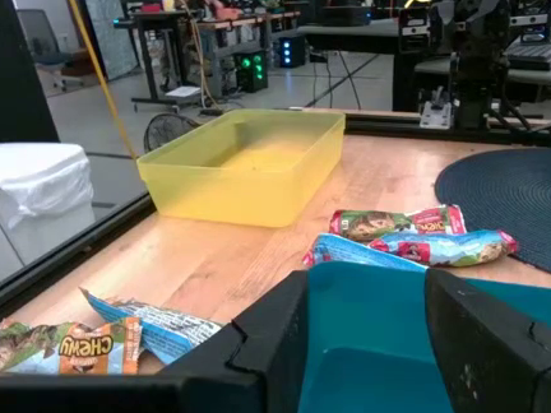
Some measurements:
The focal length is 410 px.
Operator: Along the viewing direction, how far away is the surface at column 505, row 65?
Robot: 2.0 ft.
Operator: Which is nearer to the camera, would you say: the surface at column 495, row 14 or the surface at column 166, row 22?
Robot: The surface at column 495, row 14.
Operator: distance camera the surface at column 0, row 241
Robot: 5.0 ft.
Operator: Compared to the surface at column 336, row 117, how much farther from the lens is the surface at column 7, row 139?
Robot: 5.2 ft.
